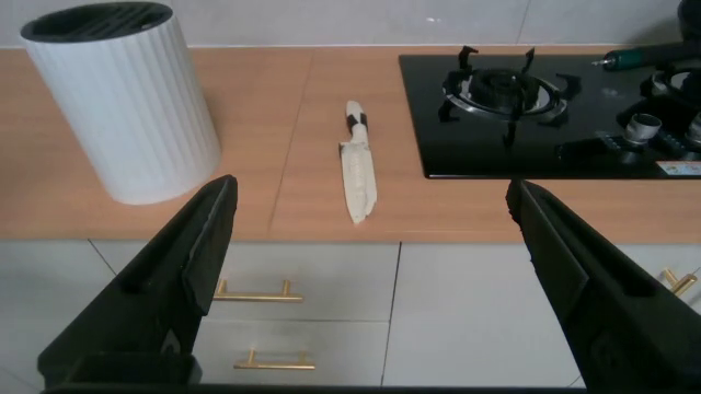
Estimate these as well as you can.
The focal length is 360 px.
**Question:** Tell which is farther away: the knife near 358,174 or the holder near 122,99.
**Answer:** The knife

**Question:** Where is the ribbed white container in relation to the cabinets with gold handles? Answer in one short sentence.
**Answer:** It stands on the countertop above the cabinets.

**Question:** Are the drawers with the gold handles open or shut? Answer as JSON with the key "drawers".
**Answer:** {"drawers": "shut"}

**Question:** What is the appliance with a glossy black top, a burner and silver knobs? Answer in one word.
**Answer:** Stove

